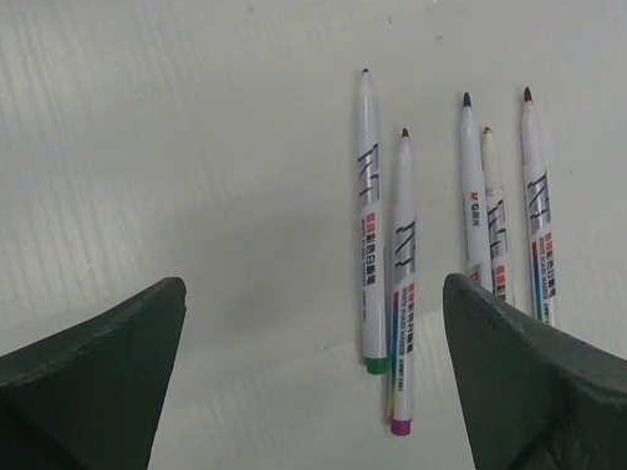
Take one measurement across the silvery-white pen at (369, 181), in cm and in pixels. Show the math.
Real size ≈ 13.0 cm
Opposite edges: (366, 70), (375, 373)
Size in pixels = √((375 − 366)² + (373 − 70)²) = 303 px
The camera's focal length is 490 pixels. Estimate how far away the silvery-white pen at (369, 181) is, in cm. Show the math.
Distance from the camera = focal length × real size / size in pixels = 490 × 13.0 / 303 = 21.0 cm
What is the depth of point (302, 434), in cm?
20.5
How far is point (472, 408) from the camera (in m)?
0.116
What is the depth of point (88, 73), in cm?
18.8
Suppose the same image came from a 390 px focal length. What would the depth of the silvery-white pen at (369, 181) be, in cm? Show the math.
Distance from the camera = focal length × real size / size in pixels = 390 × 13.0 / 303 = 16.7 cm
